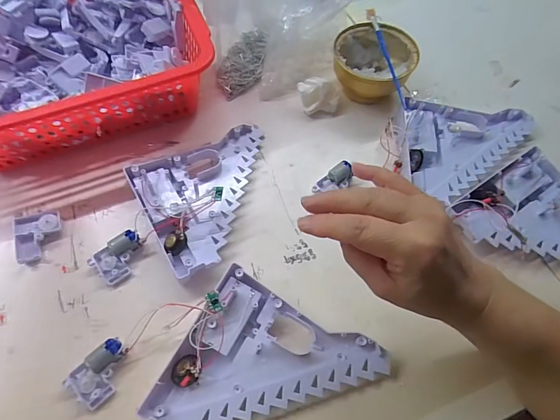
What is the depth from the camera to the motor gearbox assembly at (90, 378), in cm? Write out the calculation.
Opposite edges: (125, 348), (76, 397)
True span across the line of sight ≈ 5.7 cm
Span in pixels = √((125 − 76)² + (397 − 348)²) = 69 px
Focal length ≈ 350 px
Distance from the camera = focal length × true span ÷ span in pixels = 350 × 5.7 ÷ 69 = 28.9 cm
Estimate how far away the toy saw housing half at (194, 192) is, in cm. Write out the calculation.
Opposite edges: (135, 197), (264, 137)
True span across the line of sight ≈ 14.9 cm
Span in pixels = √((264 − 135)² + (197 − 137)²) = 142 px
Distance from the camera = focal length × true span ÷ span in pixels = 350 × 14.9 ÷ 142 = 36.7 cm
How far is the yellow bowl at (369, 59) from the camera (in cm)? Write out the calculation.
Opposite edges: (333, 61), (419, 61)
True span across the line of sight ≈ 10.7 cm
Span in pixels = 419 − 333 = 86 px
Distance from the camera = focal length × true span ÷ span in pixels = 350 × 10.7 ÷ 86 = 43.5 cm
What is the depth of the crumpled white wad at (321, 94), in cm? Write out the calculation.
Opposite edges: (300, 96), (339, 97)
True span across the line of sight ≈ 4.9 cm
Span in pixels = √((339 − 300)² + (97 − 96)²) = 39 px
Distance from the camera = focal length × true span ÷ span in pixels = 350 × 4.9 ÷ 39 = 44.0 cm
